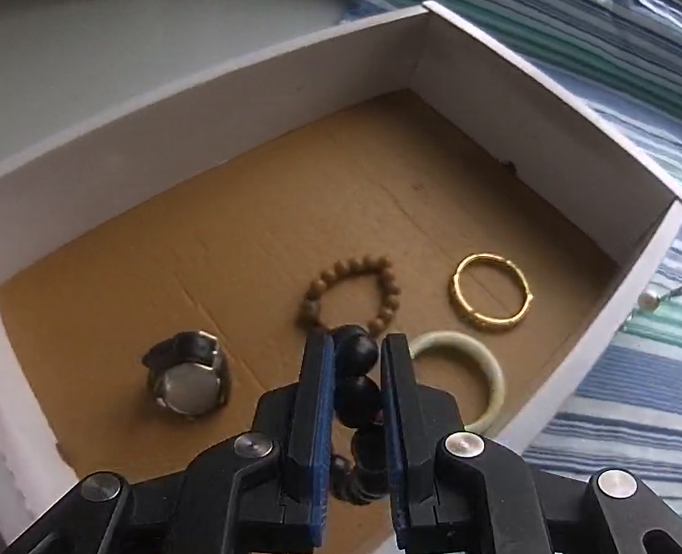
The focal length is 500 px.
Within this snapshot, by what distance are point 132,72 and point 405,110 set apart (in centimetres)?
29.6

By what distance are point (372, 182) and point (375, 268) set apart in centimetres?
9.2

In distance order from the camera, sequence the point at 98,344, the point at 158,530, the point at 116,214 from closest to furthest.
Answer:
the point at 158,530 → the point at 98,344 → the point at 116,214

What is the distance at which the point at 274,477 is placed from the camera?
8.1 cm

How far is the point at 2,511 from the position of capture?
159mm

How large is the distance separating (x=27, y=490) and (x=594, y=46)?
2.430 ft

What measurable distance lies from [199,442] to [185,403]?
2.6cm

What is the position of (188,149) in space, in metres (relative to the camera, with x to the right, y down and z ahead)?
(-0.119, -0.097, 0.365)

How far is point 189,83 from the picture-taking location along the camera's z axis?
318 mm

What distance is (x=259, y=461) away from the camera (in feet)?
0.26

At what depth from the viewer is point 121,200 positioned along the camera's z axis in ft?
1.16

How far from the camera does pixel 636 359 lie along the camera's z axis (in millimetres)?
361

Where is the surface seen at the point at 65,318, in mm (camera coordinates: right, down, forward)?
(-193, 33, 312)

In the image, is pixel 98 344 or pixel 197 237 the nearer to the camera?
pixel 98 344

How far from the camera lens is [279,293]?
1.149ft

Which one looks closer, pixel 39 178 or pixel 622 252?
pixel 39 178

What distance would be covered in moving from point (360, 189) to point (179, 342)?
221mm

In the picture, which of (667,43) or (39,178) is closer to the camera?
(39,178)

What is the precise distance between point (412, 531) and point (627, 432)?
1.111 feet

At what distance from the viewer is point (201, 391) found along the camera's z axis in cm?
28.6

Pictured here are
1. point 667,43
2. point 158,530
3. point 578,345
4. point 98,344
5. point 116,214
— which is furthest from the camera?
point 667,43

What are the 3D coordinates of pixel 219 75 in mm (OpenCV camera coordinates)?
(-88, -142, 326)

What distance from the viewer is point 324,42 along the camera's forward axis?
36.9 centimetres
